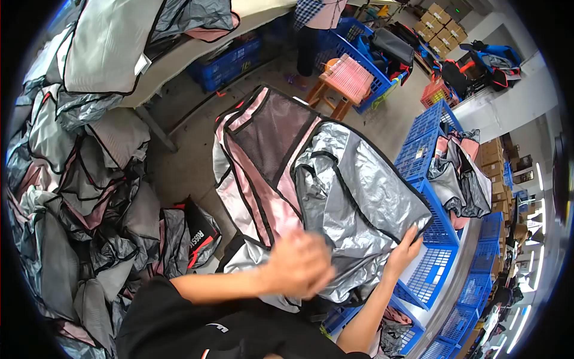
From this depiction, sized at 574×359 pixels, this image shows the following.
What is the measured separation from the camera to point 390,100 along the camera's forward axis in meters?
1.684

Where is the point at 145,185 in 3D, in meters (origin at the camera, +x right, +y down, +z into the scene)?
(-0.789, 0.045, 0.794)

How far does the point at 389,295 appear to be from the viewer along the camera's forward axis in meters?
0.317

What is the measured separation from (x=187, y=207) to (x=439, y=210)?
163.7 cm

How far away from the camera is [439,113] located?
1111 mm

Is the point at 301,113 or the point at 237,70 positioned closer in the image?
the point at 301,113

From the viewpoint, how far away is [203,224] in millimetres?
969

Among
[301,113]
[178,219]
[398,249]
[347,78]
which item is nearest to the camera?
[398,249]

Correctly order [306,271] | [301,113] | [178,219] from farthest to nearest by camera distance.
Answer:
[178,219] > [301,113] > [306,271]

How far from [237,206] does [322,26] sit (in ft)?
3.518

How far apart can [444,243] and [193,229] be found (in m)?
1.882

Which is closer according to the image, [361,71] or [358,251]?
[358,251]

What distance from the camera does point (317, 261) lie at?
0.910ft

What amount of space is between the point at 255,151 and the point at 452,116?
2.067 metres

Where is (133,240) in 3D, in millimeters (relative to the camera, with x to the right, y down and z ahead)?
(-747, 306, 611)

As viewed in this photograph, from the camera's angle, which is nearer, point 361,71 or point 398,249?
point 398,249

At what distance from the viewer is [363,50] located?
48.20 inches

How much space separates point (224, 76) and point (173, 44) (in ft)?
2.624

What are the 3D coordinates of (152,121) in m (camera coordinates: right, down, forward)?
(-0.681, -0.284, 0.712)

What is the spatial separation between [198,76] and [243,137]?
1059 millimetres

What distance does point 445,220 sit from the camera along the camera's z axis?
90.2 cm

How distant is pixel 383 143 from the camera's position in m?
1.423

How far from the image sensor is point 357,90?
0.782m
